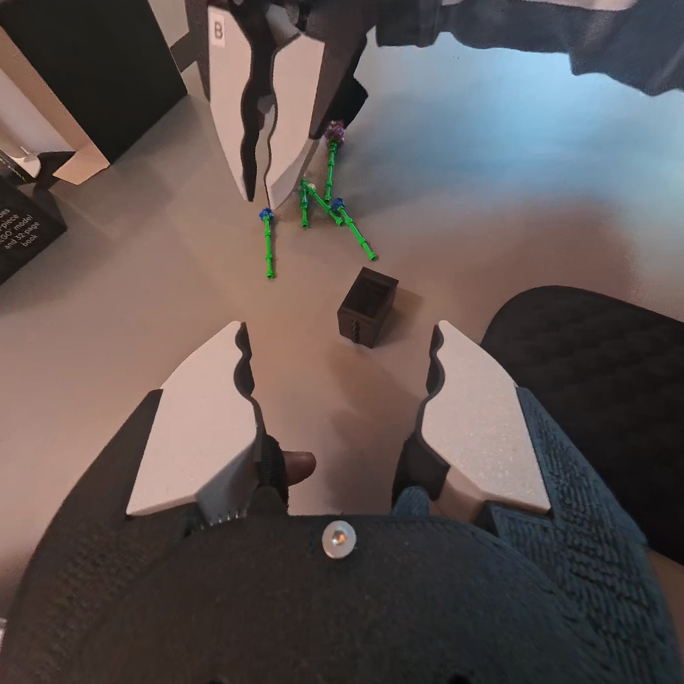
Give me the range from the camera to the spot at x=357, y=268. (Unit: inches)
Approximately 8.5 inches.
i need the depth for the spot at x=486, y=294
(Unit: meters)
Approximately 0.203 meters.
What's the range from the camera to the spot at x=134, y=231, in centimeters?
Approximately 24.0 centimeters.
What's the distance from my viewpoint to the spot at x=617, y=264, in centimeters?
Approximately 20.6 centimeters.
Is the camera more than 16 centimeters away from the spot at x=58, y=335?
Yes.
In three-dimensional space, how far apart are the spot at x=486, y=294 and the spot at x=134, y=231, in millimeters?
Approximately 284 millimeters.
